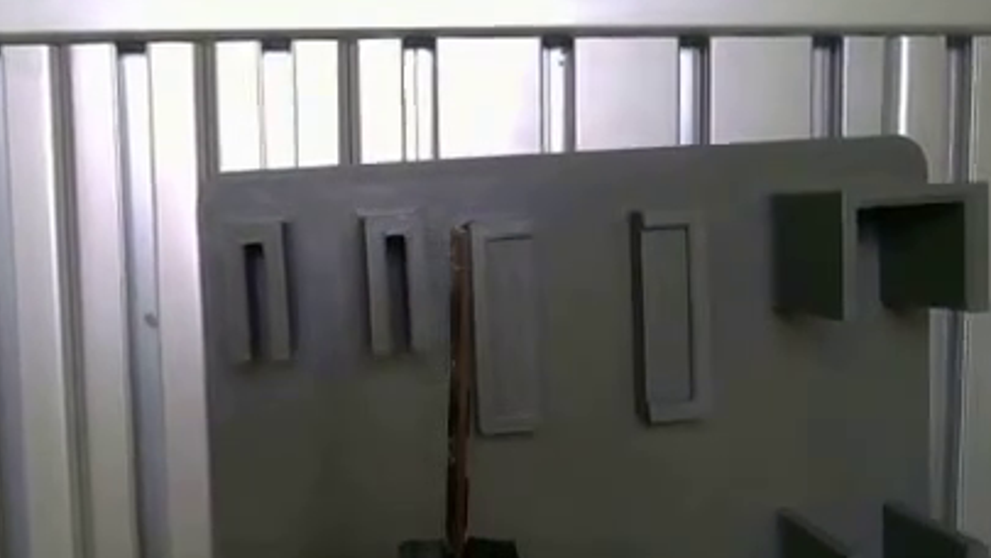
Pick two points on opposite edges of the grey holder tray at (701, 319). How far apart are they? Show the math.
Real size: about 20.7 cm
Edges: (212, 412), (927, 408)
Size in the image = sqrt((927 - 212)^2 + (412 - 408)^2) = 715 px
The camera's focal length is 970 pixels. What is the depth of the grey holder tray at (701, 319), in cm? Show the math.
Distance from the camera = focal length * real size / size in the image = 970 * 20.7 / 715 = 28.1 cm
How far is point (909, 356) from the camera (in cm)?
27.9
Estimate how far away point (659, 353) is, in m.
0.27
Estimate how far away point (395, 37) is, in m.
0.27
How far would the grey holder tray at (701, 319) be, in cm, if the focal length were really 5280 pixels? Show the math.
Distance from the camera = focal length * real size / size in the image = 5280 * 20.7 / 715 = 152.9 cm
